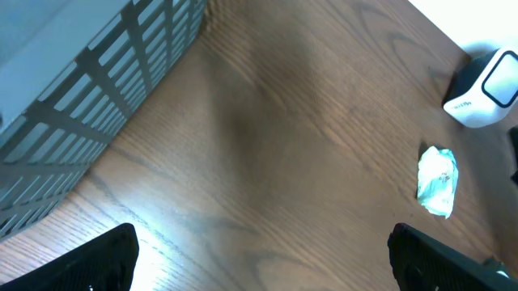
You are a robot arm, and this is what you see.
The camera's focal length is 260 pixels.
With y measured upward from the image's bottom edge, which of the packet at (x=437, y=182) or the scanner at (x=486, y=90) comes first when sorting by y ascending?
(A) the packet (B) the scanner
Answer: A
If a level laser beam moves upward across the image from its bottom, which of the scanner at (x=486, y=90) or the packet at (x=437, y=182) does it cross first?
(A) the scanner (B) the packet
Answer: B
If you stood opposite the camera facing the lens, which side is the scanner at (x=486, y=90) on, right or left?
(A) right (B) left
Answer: B
